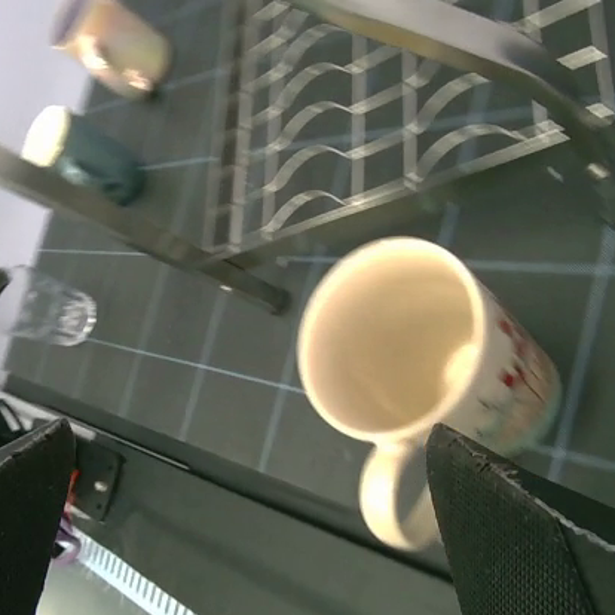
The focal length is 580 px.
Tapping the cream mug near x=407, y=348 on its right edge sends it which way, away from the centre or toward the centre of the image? toward the centre
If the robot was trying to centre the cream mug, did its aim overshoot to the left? yes
